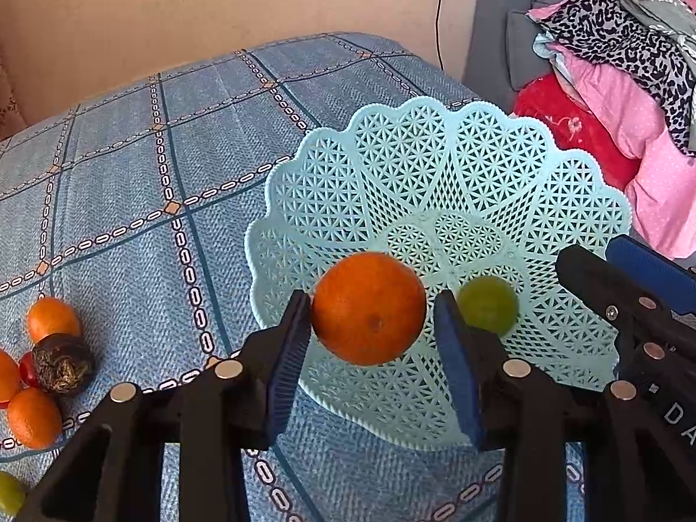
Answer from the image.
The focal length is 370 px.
Would the right arm have the shorter reach to the pale blue lattice basket near 467,194, if arms stood at the photo's left and right edges?
=> yes
Pushing the pale blue lattice basket near 467,194 leftward: does that bring it nearer the image centre?
=> yes
